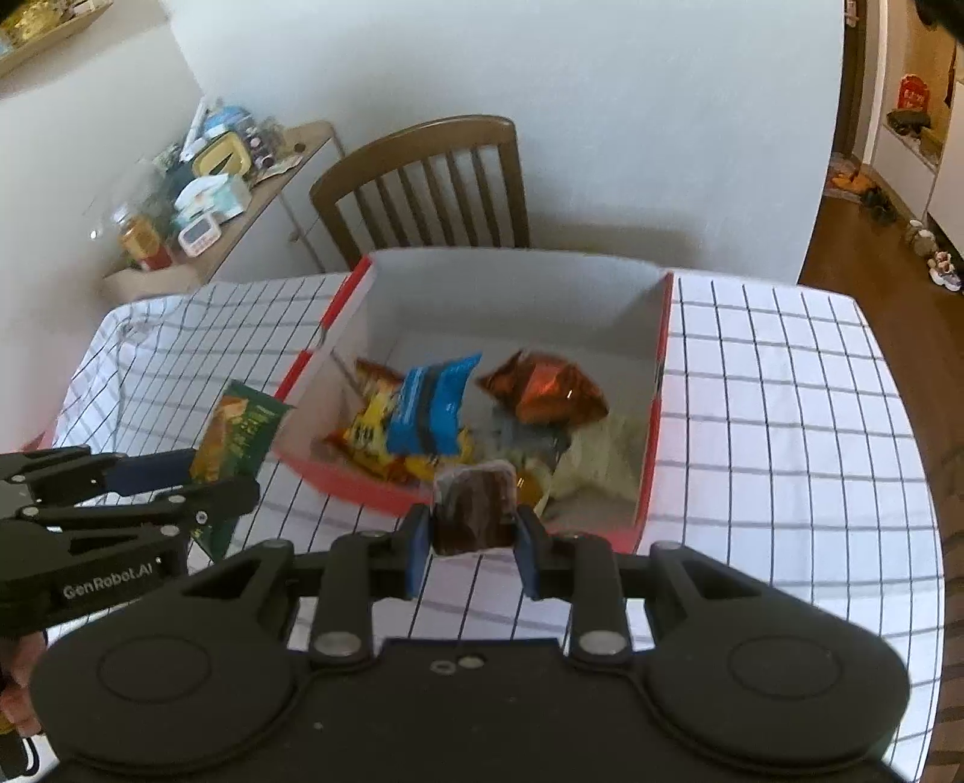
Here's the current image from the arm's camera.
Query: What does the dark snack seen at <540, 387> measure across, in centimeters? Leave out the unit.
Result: 7.6
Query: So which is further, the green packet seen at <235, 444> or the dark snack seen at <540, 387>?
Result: dark snack
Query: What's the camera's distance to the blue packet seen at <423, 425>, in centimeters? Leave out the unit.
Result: 31.5
